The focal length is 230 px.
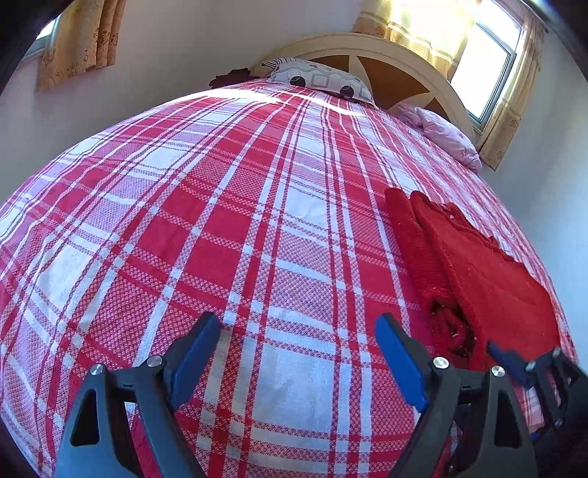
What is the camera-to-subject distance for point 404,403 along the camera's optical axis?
0.107 m

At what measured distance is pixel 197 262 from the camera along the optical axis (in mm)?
135

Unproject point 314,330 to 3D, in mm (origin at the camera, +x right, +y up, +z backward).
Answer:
(11, -46, -128)

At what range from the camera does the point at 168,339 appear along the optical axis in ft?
0.318

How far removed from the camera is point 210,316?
0.336 feet

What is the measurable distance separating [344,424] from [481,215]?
0.615m

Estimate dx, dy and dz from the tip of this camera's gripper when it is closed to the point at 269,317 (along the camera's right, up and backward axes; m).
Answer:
(-0.015, -0.003, 0.003)

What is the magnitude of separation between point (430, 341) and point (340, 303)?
83 mm

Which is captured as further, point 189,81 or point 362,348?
point 189,81

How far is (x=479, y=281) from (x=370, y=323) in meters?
0.143

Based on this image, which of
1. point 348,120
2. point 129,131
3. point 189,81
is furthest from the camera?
point 189,81

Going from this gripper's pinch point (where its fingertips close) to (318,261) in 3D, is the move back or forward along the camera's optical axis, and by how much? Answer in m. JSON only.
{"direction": "forward", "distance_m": 0.038}

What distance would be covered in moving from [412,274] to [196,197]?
19.9 cm

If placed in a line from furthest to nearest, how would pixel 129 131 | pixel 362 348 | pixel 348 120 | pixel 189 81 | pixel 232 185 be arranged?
pixel 189 81
pixel 348 120
pixel 129 131
pixel 232 185
pixel 362 348

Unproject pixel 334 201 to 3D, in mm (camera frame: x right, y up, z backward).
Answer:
(41, 56, -236)

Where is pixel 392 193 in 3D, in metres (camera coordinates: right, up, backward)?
(0.114, 0.070, -0.244)

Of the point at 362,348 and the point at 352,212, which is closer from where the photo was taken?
the point at 362,348

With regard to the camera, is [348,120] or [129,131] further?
[348,120]

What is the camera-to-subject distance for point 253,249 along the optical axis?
0.513 ft

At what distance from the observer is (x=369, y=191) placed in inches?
10.76

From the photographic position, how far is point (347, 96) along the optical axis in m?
0.962

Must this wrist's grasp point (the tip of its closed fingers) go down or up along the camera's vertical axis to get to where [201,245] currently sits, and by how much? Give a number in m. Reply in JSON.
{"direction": "up", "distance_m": 0.040}

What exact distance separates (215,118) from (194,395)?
1.222 ft

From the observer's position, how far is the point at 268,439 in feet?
0.261

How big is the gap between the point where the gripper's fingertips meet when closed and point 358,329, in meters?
0.046

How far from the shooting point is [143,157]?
190 millimetres

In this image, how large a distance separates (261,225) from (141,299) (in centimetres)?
10.5
